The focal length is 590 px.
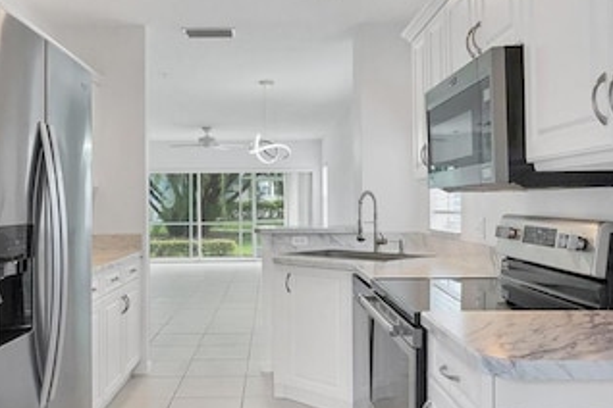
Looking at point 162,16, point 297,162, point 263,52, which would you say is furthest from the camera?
point 297,162

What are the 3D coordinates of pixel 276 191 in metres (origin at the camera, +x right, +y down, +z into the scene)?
(-0.69, -0.27, 12.87)

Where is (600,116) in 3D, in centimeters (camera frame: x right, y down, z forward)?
(71, -21, 146)

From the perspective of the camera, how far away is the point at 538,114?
1.82m

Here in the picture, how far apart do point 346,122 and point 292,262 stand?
19.7 feet

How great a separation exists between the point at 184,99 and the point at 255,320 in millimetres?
2935

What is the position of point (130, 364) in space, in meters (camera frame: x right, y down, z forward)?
(-1.21, 1.10, 3.92)

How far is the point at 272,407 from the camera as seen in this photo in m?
3.60

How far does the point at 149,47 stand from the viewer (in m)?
4.90

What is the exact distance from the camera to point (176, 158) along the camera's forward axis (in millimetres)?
12183

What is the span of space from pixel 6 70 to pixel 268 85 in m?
5.11

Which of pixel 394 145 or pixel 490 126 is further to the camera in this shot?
pixel 394 145

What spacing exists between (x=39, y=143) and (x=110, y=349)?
1984mm

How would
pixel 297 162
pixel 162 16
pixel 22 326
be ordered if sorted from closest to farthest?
pixel 22 326
pixel 162 16
pixel 297 162

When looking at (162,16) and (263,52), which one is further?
(263,52)

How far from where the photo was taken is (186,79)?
6.24 meters

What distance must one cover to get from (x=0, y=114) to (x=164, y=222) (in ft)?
37.4

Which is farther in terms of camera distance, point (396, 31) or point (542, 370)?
point (396, 31)

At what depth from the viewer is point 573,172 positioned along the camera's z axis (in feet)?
6.31

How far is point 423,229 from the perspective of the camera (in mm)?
4278

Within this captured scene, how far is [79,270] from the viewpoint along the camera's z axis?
2.16 metres

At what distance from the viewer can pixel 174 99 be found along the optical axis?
729 cm

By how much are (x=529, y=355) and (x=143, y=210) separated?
137 inches
